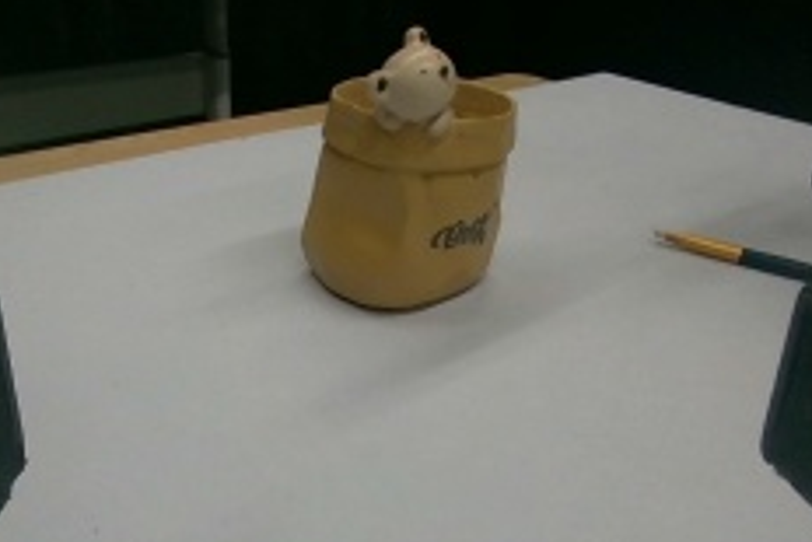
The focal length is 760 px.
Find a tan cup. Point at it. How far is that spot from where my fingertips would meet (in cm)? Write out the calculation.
Where the fingertips would meet: at (373, 310), depth ≈ 10.8 cm
Tan cup: at (407, 201), depth ≈ 28.6 cm
Ahead = object depth - fingertip depth = 28.6 - 10.8 = 17.8 cm
Right of the fingertips ≈ 2.1 cm
Down from the fingertips ≈ -4.9 cm
Distance = √(ahead² + right² + down²) = √(17.8² + 2.1² + (-4.9)²) = 18.6 cm
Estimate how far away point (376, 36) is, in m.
2.659
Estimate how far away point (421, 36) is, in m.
0.270
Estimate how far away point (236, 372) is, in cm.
27.4
